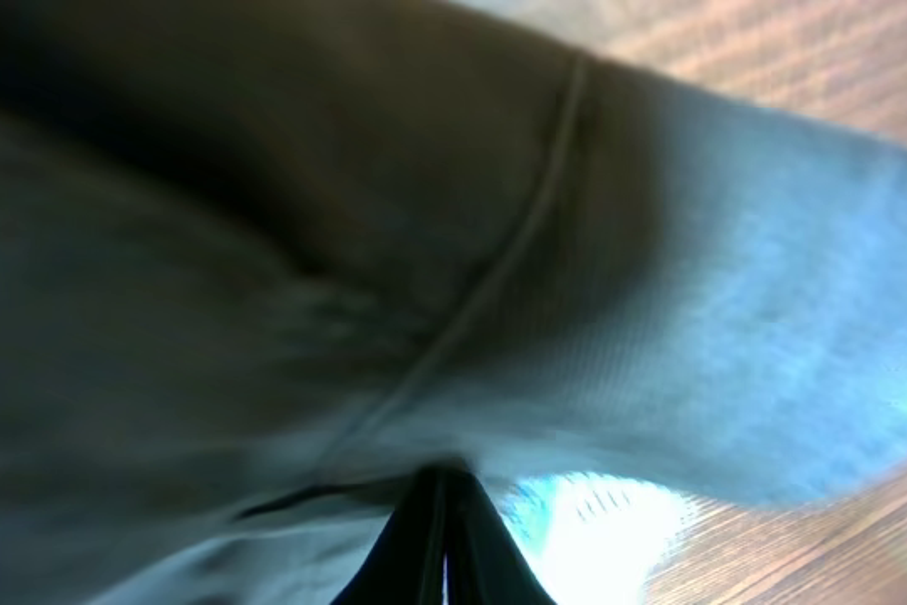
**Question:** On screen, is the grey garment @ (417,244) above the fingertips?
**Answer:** yes

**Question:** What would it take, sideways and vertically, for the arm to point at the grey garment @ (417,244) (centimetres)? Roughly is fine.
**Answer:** left: 1 cm, up: 3 cm

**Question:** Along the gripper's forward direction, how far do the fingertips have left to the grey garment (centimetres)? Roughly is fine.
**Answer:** approximately 4 cm

